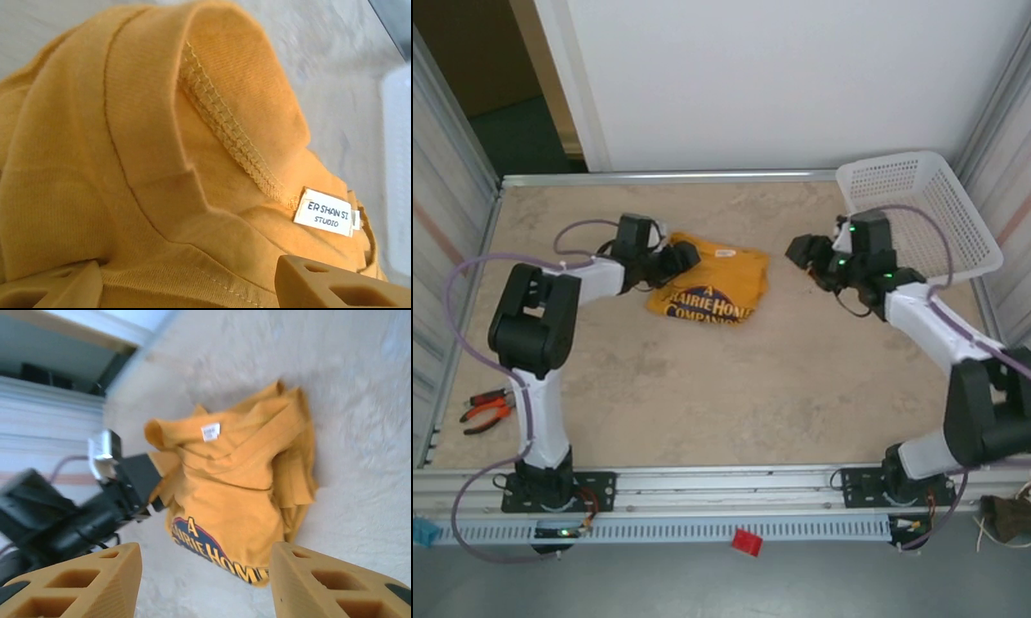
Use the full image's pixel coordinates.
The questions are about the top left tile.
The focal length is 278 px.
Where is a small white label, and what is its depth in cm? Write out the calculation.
Location: (324, 213)
Edges: (324, 230), (335, 197)
Size in the image = sqrt((335 - 324)^2 + (230 - 197)^2) = 35 px
Actual size ≈ 1.7 cm
Distance from the camera = focal length * actual size / size in the image = 278 * 1.7 / 35 = 13.5 cm
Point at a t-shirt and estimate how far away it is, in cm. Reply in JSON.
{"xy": [136, 142], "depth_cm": 7.0}
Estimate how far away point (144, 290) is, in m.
0.09
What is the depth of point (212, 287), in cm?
8.9
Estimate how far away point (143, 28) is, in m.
0.07
